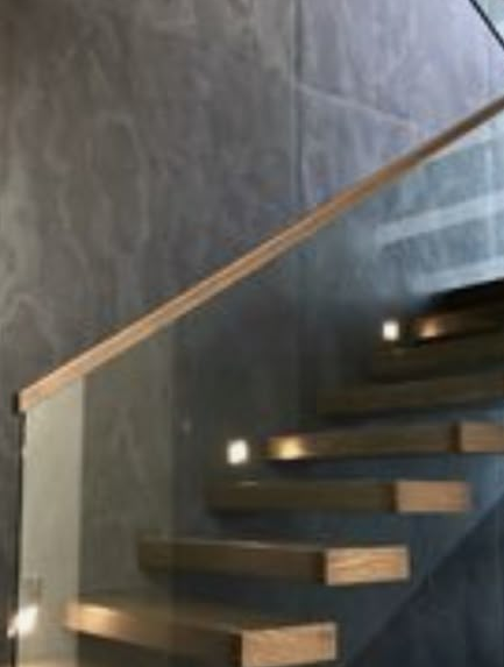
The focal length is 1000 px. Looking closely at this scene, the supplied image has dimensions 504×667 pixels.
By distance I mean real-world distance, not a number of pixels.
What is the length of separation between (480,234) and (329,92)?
1187 mm

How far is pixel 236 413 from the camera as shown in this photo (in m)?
3.08

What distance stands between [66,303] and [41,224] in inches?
11.4

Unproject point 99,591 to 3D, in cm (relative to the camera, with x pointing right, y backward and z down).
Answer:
(-41, -267, 70)

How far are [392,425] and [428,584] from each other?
58.9 inches

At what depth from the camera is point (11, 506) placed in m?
3.38

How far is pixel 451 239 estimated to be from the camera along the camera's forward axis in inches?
146

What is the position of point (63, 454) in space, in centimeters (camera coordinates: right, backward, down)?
(-50, -267, 32)

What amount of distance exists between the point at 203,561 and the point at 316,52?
2.58 meters

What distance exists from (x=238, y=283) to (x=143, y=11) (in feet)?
4.85

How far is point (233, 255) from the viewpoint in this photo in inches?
161

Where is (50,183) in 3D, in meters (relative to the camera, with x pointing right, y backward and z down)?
(-0.72, -3.63, -0.53)

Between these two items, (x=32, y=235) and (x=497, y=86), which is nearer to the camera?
(x=32, y=235)

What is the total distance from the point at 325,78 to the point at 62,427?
8.20 feet

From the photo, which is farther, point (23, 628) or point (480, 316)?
point (480, 316)

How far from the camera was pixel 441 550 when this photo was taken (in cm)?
346

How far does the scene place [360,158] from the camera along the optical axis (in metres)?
4.63

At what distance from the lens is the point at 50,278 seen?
3.58m

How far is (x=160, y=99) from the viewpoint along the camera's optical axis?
3978 millimetres

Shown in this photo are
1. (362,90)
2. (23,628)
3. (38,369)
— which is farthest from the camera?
(362,90)

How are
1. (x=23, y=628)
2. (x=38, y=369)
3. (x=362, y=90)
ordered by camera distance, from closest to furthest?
(x=23, y=628) < (x=38, y=369) < (x=362, y=90)

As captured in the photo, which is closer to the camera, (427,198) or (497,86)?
(427,198)

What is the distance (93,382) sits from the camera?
8.89ft
